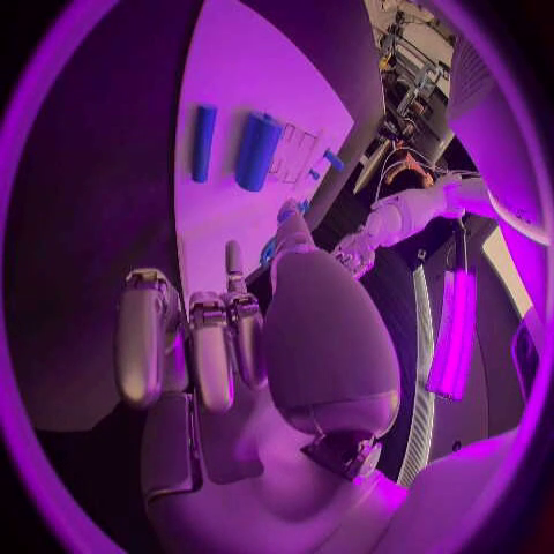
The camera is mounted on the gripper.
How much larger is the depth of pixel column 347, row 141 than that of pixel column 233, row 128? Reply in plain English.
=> 20.9 cm, approximately.
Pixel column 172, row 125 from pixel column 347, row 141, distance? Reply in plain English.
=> It's about 42.0 cm.
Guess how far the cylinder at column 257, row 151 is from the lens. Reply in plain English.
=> It's 12.0 cm away.
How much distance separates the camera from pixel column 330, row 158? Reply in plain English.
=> It's roughly 26.0 cm from the lens.
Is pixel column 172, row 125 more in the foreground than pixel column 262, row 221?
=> yes
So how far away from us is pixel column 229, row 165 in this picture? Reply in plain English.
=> Maybe 14.1 cm.
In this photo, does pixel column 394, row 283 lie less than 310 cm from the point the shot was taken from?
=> yes
